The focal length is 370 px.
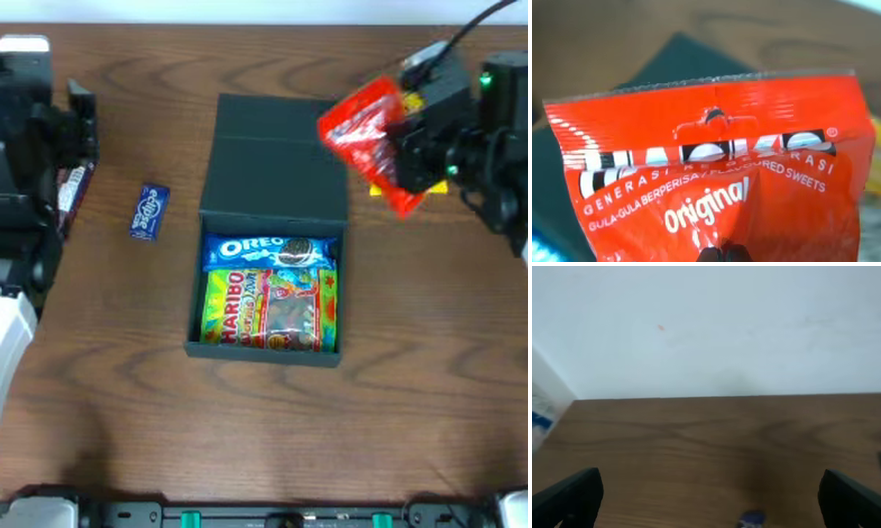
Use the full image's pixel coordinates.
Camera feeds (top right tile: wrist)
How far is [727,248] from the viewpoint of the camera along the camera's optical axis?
0.09 m

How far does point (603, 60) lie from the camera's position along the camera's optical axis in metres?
0.43

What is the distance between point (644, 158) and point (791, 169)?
0.04m

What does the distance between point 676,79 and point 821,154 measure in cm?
30.4

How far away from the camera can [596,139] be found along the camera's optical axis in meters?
0.11

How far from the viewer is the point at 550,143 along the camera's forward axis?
318 mm

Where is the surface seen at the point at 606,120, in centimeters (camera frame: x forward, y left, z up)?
(11.3, 3.1, 0.3)

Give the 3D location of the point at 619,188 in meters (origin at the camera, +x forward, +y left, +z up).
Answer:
(0.107, 0.025, -0.017)

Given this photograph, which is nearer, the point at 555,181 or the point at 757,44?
the point at 555,181

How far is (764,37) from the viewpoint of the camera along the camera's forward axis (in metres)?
0.41

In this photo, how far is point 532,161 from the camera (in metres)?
0.30

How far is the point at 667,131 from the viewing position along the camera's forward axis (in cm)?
11.2

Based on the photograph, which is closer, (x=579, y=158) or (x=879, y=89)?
(x=579, y=158)

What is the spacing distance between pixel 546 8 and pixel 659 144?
440 millimetres

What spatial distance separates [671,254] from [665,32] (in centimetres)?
36.9

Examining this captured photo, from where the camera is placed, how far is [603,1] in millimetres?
467

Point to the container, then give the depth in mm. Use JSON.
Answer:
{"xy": [555, 180], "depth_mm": 291}

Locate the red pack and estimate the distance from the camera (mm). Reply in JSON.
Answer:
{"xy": [712, 192], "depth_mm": 98}
